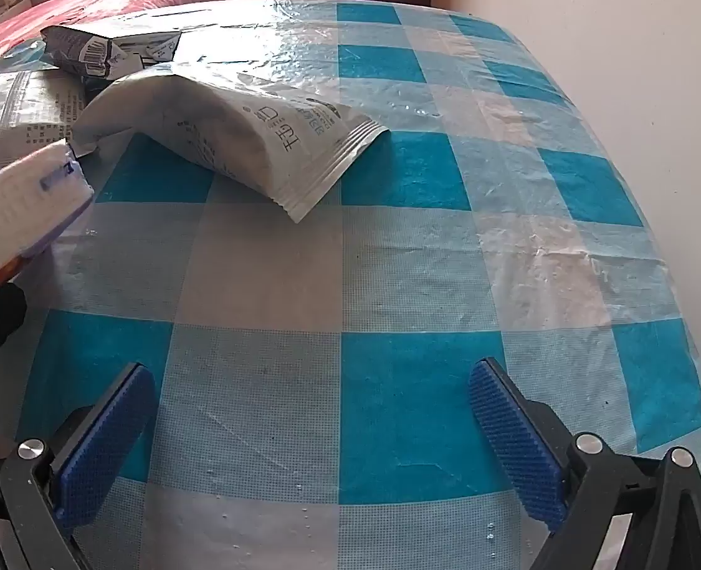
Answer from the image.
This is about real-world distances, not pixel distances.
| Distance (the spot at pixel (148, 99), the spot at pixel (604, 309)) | 21.0 cm |
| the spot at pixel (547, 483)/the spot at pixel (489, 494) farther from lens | The spot at pixel (489, 494) |
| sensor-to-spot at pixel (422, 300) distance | 13.5 cm |
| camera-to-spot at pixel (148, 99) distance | 12.8 cm |
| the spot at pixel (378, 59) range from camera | 23.3 cm |
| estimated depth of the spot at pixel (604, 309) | 13.8 cm |
